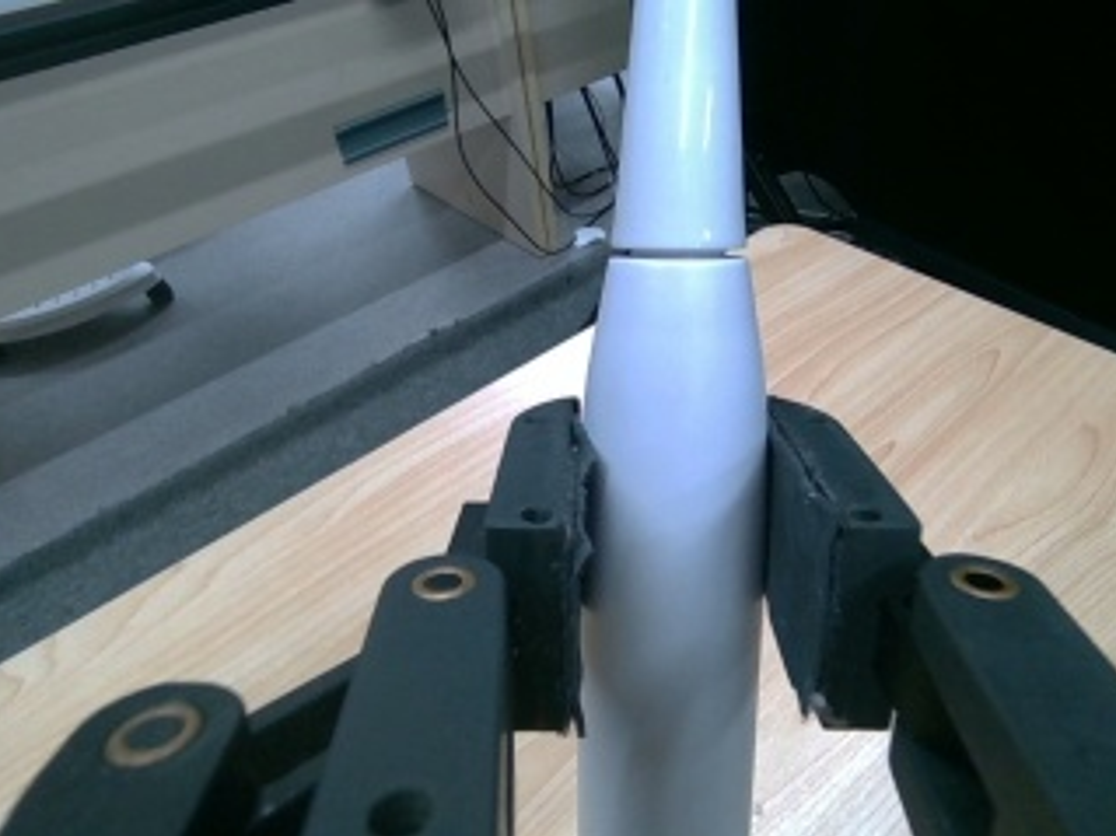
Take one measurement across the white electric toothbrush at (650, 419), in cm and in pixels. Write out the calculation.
Physical size ≈ 2.2 cm
Opposite edges: (585, 418), (763, 421)
Size in pixels = √((763 - 585)² + (421 - 418)²) = 178 px
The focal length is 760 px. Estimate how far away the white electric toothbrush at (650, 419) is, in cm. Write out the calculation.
Distance = focal length × physical size / size in pixels = 760 × 2.2 / 178 = 9.4 cm
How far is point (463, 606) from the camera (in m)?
0.07
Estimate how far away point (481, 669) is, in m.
0.06
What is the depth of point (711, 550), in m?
0.09
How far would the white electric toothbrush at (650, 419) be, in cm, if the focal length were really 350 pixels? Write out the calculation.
Distance = focal length × physical size / size in pixels = 350 × 2.2 / 178 = 4.3 cm
